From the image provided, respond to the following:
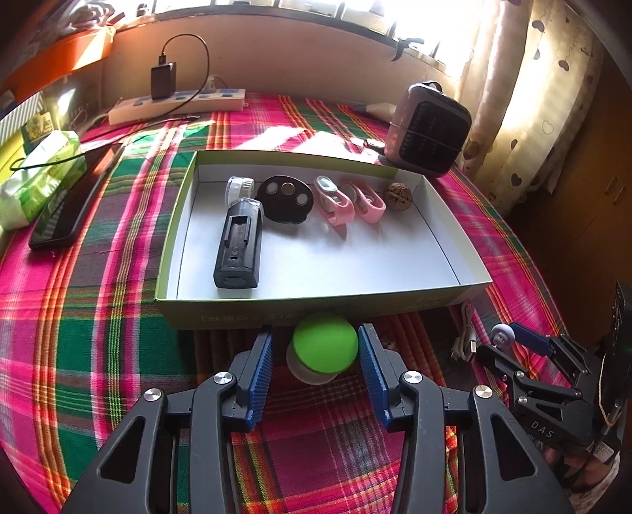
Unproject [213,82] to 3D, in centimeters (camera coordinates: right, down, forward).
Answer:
(-18.4, -33.3, 31.3)

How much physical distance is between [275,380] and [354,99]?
0.621m

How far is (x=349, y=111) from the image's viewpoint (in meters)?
0.467

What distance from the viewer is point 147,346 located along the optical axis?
4.51 inches

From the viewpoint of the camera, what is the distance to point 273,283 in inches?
6.32

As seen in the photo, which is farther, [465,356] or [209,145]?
[209,145]

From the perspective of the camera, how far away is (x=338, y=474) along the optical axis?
0.099 m

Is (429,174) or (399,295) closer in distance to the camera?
(399,295)

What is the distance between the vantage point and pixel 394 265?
19.9 centimetres

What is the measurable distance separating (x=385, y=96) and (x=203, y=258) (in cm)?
61.2

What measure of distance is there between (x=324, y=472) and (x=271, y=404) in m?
0.051

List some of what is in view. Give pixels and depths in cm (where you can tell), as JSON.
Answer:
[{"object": "walnut", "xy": [397, 193], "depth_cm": 22.8}, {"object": "charger", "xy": [163, 82]}, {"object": "phone", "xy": [67, 212]}, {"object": "shallow green box", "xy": [470, 291], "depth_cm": 17.1}, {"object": "black oval disc", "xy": [284, 196], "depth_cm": 18.9}]

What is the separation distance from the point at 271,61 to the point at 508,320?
0.627m

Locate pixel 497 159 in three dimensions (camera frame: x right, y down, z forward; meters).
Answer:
(0.651, -0.389, 0.625)

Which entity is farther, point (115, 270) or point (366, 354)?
point (115, 270)

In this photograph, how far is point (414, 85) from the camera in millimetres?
240

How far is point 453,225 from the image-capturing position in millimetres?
213

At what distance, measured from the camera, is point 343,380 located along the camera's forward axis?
0.135 metres
